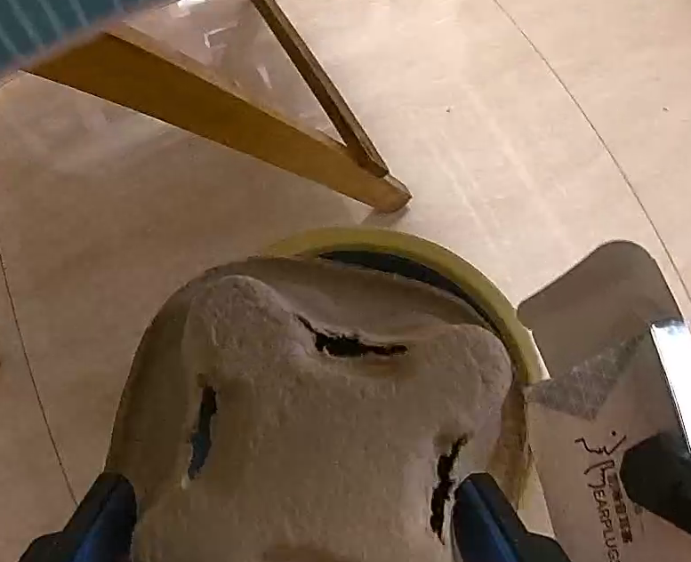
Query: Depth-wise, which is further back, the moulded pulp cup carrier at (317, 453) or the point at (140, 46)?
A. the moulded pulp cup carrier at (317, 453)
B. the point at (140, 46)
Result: B.
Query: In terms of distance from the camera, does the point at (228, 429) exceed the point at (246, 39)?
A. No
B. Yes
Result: A.
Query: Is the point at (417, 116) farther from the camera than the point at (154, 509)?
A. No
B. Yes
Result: B.
